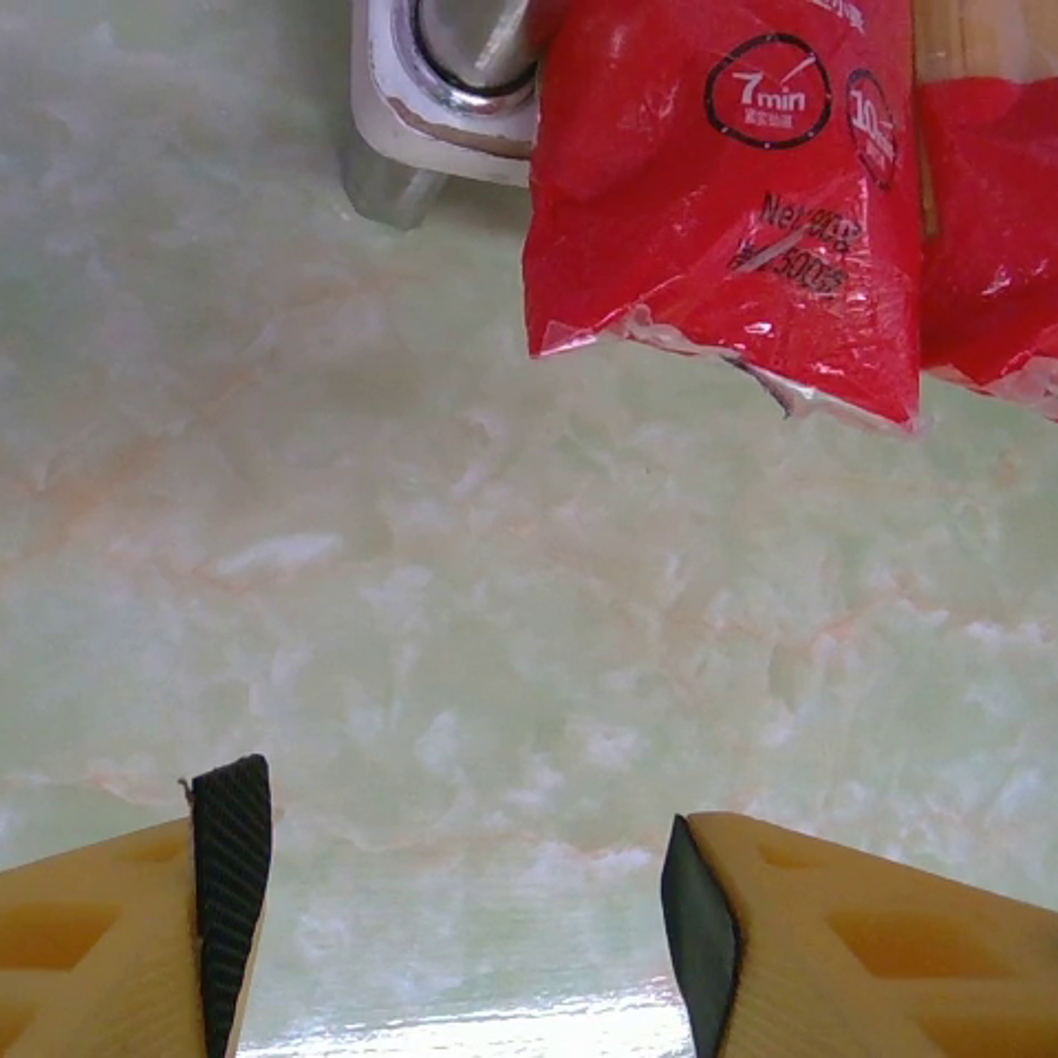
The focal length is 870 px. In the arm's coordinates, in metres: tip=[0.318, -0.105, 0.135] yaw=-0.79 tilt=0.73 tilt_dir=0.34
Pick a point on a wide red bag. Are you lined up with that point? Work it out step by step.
Wide red bag: pixel (728, 188)
Going straight down, the gripper lands at: (291, 712)
Offset right in the picture ≈ 0.050 m
Offset up in the picture ≈ 0.091 m
Picture right, in the arm's axes = (cos(yaw), sin(yaw)) = (cos(-0.79), sin(-0.79)) = (0.704, -0.710)
Picture up, in the arm's axes = (-sin(yaw), cos(yaw)) = (0.710, 0.704)
Move = offset right × picture right + offset up × picture up = 0.050 × (0.704, -0.710) + 0.091 × (0.710, 0.704) = (0.100, 0.029) m
Target = tip + move = (0.318, -0.105) + (0.100, 0.029) = (0.418, -0.076) m
Distance to move = √(0.100² + 0.029²) = 0.104 m
Lined up (within 0.02 m)? 0.104 ≥ 0.02, so no
